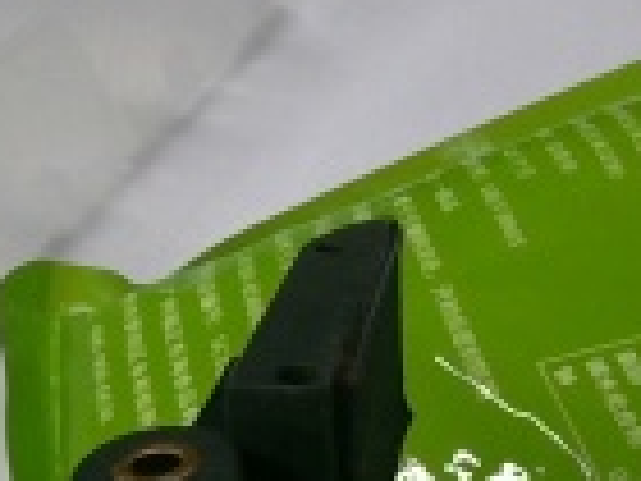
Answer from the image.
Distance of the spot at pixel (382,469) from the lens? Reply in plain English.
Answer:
In camera coordinates, the spot at pixel (382,469) has a depth of 89mm.
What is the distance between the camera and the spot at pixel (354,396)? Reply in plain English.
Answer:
From where the picture was taken, the spot at pixel (354,396) is about 77mm away.
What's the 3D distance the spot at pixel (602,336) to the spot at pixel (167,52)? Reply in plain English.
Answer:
distance from the spot at pixel (602,336) to the spot at pixel (167,52) is roughly 156mm
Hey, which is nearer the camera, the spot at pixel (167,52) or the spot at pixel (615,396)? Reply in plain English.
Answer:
Comparing the spot at pixel (167,52) with the spot at pixel (615,396), the nearer to the camera is the spot at pixel (615,396).
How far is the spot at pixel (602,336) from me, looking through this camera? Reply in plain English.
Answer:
The picture puts the spot at pixel (602,336) at a depth of 145mm.
